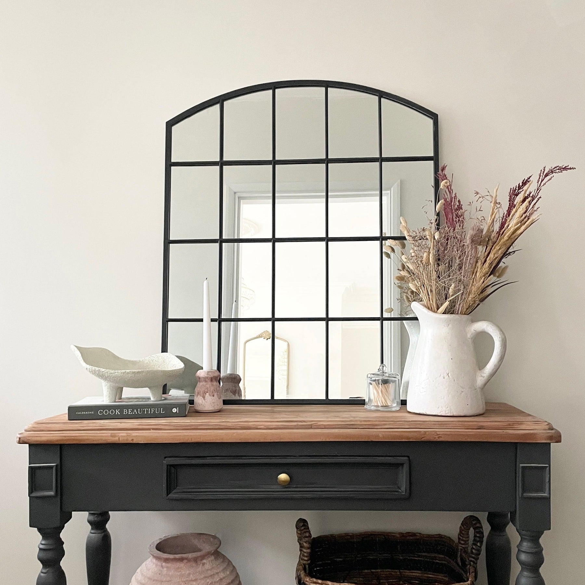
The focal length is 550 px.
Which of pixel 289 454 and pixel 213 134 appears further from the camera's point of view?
pixel 213 134

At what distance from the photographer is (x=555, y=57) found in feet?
5.78

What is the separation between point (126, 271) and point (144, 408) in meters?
0.56

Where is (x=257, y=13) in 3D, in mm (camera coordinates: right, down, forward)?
(-117, -930, 1831)

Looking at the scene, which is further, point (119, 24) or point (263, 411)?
point (119, 24)

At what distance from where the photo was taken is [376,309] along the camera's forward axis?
172 cm

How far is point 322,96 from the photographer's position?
5.85ft

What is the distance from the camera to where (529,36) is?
177cm

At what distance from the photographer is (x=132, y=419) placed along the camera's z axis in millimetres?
1403

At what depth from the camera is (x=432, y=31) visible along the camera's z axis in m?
1.79

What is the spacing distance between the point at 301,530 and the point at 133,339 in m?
0.79

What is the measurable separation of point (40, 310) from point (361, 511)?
1234 millimetres

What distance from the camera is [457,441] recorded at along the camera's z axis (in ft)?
4.29

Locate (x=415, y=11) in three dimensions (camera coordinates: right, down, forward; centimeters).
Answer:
(40, -92, 180)

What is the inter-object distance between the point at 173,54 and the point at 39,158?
57 centimetres

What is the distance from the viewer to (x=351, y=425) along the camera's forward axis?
4.36 feet

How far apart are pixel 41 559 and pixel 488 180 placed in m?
1.64

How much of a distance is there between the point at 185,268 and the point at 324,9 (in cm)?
97

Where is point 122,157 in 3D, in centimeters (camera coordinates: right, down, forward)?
(-57, -45, 183)

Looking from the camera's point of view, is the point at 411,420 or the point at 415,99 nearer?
the point at 411,420

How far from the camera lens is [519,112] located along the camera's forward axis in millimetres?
1762
